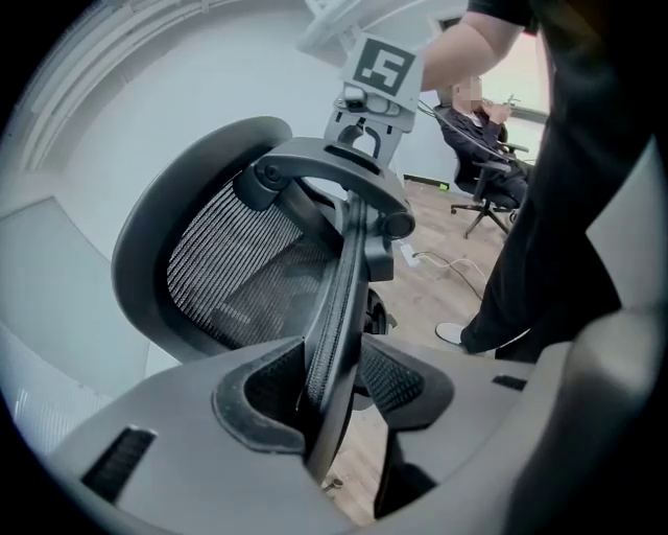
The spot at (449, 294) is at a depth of 99.4 cm.
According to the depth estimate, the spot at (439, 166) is 153.2 cm from the camera.
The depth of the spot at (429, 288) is 107.6 cm.
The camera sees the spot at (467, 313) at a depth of 86.7 cm.
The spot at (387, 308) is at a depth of 111.5 cm.
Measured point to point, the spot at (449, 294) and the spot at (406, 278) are 34.8 cm apart.
